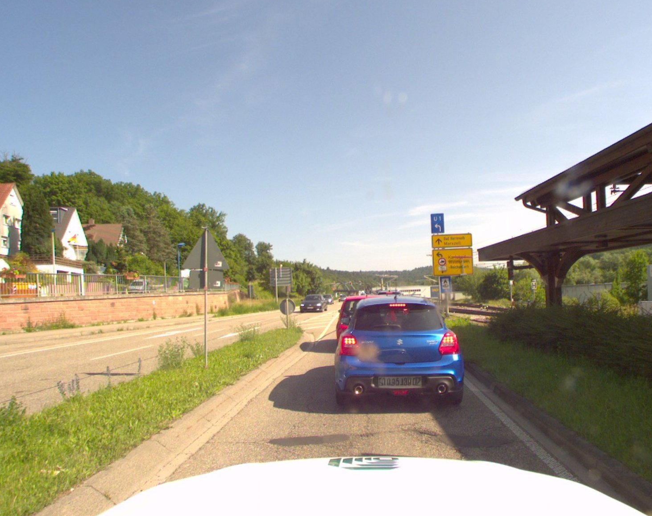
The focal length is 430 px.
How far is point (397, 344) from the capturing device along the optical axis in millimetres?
5454

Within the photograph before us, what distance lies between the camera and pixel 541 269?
12.7 metres

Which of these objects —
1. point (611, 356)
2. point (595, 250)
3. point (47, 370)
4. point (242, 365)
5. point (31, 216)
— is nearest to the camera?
point (611, 356)

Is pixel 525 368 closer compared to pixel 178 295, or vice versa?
pixel 525 368

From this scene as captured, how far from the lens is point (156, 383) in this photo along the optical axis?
6.60 meters

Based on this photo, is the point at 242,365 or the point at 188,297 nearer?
the point at 242,365

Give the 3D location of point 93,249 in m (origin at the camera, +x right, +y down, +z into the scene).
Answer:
(-31.19, -0.88, 61.71)

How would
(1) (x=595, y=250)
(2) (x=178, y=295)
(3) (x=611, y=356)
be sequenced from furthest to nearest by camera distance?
(2) (x=178, y=295) > (1) (x=595, y=250) > (3) (x=611, y=356)

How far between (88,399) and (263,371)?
3.17 m

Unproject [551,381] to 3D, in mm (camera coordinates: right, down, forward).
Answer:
(3233, 1734, 5816)

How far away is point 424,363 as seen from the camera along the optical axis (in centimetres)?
536

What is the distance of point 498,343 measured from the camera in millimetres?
10378

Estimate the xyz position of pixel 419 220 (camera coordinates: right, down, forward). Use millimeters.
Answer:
(4315, -1640, 19501)

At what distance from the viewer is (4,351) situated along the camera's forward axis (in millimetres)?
12851

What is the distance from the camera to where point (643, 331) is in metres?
5.91

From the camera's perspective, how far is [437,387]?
5.34 metres

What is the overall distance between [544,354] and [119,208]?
78.2 m

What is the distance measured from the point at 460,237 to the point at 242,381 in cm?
1457

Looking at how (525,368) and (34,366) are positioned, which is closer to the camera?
(525,368)

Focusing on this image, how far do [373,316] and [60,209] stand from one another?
78.9 m

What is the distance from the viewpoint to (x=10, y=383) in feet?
26.7

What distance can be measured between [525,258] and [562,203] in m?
1.85

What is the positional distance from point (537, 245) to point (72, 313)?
64.9 feet
